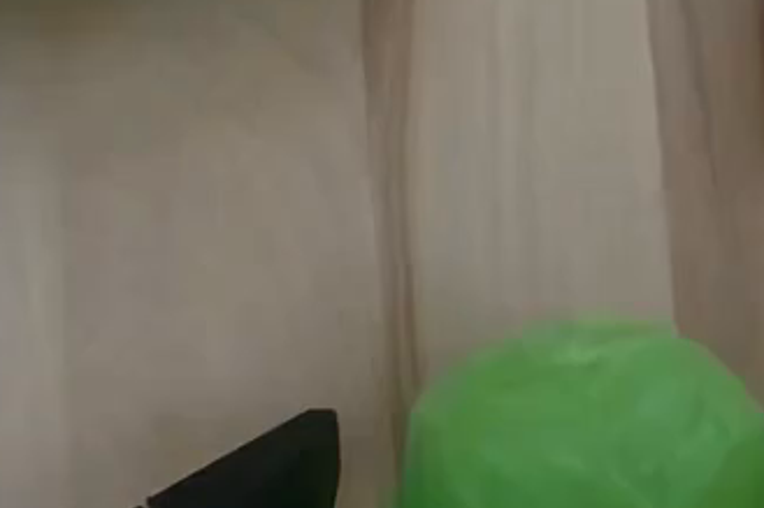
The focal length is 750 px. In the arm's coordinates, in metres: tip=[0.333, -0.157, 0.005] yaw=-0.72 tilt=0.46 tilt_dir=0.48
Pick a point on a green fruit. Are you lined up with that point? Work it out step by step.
Green fruit: at (579, 506)
Spot straight below the gripper: (561, 449)
Offset right in the picture: about -0.004 m
Offset up in the picture: about -0.005 m
Picture right, in the arm's axes = (cos(yaw), sin(yaw)) = (cos(-0.72), sin(-0.72)) = (0.752, -0.659)
Picture up, in the arm's axes = (-sin(yaw), cos(yaw)) = (0.659, 0.752)
Move = offset right * picture right + offset up * picture up = -0.004 * (0.752, -0.659) + (-0.005) * (0.659, 0.752) = (-0.006, -0.001) m
Target = tip + move = (0.333, -0.157) + (-0.006, -0.001) = (0.327, -0.158) m
Length of the move = sqrt((-0.006)^2 + (-0.001)^2) = 0.006 m
Lined up (within 0.02 m)? 0.006 < 0.02, so yes
